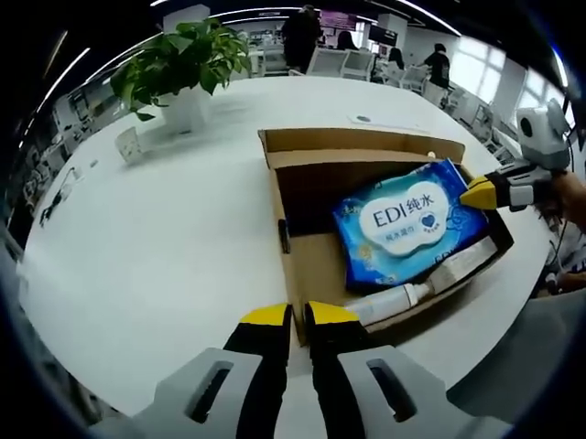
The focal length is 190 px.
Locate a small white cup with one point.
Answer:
[132, 139]

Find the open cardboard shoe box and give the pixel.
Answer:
[291, 240]

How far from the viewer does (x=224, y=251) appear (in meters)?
0.22

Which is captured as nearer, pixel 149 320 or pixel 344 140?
pixel 149 320

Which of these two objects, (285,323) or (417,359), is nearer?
(285,323)

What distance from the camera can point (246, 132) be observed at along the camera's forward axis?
400mm

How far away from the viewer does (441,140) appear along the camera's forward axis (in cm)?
25.7

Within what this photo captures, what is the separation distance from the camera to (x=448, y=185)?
6.84 inches

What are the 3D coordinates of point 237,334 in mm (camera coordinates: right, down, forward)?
(-26, 50, 68)

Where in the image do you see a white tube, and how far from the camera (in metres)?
[409,293], 0.159 metres

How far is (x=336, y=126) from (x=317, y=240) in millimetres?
322

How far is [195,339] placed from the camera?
156 millimetres

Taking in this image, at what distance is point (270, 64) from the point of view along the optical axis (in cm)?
221.7

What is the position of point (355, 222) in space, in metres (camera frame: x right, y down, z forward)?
(0.060, 0.005, 0.201)

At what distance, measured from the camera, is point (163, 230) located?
0.24 metres

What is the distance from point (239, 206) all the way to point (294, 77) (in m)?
0.86

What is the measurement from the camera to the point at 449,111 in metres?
2.95

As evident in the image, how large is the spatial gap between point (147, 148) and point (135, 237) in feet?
1.02

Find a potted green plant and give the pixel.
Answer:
(179, 69)

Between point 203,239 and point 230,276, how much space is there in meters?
0.07
